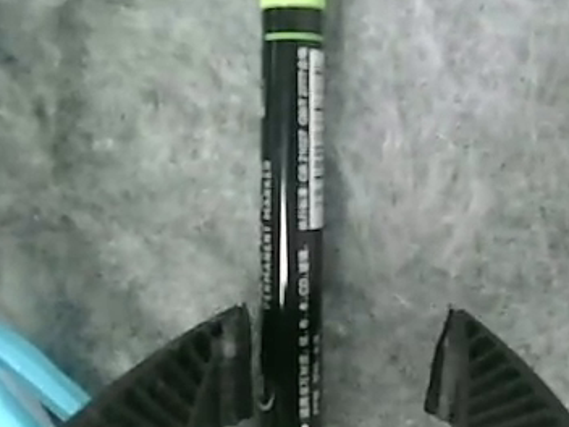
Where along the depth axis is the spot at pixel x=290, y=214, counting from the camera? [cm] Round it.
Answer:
approximately 12 centimeters
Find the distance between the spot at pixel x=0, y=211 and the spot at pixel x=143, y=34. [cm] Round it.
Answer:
approximately 4 centimeters
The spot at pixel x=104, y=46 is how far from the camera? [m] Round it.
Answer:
approximately 0.13 meters
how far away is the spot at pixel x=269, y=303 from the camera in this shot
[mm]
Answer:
approximately 125 millimeters
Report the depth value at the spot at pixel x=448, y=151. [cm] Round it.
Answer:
approximately 13 centimeters
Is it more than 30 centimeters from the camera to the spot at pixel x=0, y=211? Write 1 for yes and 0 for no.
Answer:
0
